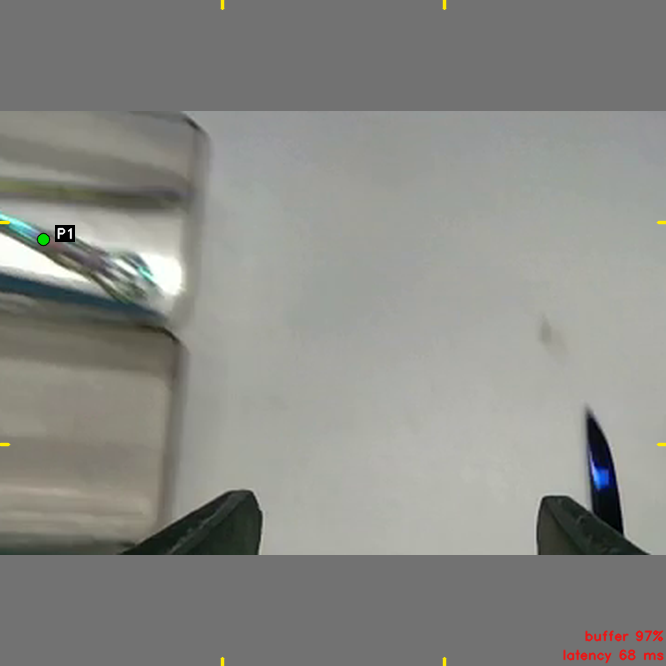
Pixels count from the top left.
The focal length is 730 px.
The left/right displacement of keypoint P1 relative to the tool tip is 14.9 centimeters to the left.
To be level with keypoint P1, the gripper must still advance 16.0 centimeters.
